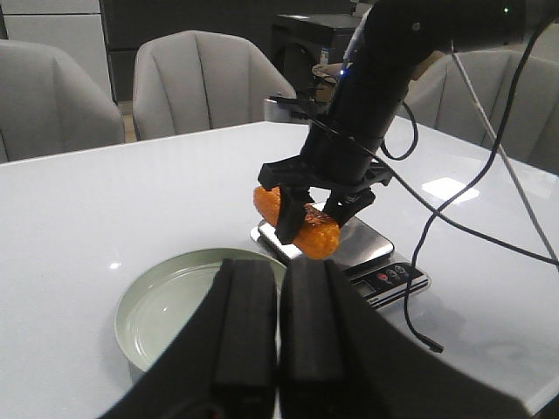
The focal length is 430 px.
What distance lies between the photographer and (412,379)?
0.067 metres

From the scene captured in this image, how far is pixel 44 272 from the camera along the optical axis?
0.526 meters

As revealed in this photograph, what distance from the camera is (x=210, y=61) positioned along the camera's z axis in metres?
1.265

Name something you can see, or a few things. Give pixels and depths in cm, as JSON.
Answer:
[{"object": "corn", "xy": [319, 239], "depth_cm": 40.1}, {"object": "scale", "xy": [366, 240], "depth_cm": 54.6}, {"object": "plate", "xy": [148, 305], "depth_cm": 46.1}]

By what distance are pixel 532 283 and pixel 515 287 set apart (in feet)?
0.088

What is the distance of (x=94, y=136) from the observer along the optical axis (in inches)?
41.50

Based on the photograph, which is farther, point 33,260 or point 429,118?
point 429,118

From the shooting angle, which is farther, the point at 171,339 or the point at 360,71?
the point at 171,339

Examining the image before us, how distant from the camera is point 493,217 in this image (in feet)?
2.253

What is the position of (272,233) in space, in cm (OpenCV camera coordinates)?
(-0.9, 5.6, 54.8)

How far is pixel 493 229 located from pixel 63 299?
0.595 m

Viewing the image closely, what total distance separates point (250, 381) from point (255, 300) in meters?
0.023

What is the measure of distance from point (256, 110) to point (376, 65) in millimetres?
981

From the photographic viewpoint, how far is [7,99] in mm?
1011

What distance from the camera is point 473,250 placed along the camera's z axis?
60.3 cm

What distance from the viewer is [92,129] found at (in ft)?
3.439

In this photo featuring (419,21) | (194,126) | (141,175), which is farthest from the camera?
(194,126)

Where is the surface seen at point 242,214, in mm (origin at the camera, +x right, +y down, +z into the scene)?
(-59, 38, 665)
